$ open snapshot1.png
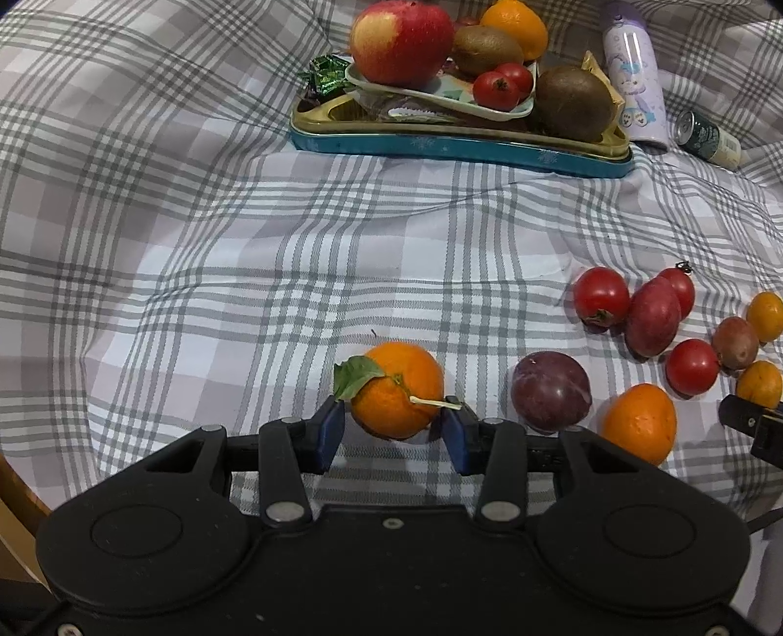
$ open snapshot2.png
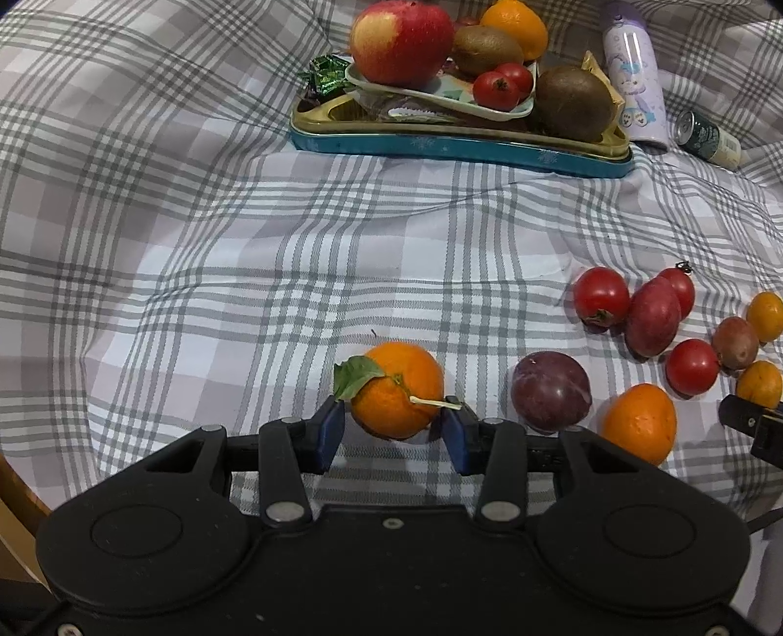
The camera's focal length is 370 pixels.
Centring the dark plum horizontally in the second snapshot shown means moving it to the left.
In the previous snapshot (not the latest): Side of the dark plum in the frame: right.
